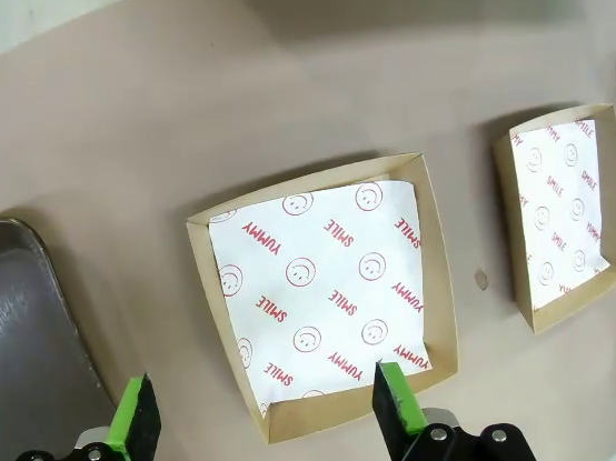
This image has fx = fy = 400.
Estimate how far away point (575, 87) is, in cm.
24.2
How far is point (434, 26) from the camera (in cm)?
22.1
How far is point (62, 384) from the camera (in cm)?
22.8
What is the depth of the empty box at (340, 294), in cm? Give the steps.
Actual span ≈ 13.6 cm
Edge pixels: (218, 331), (446, 263)
Span in the image = √((446 − 218)² + (331 − 263)²) = 238 px
Distance = focal length × actual span ÷ span in the image = 400 × 13.6 ÷ 238 = 22.9 cm
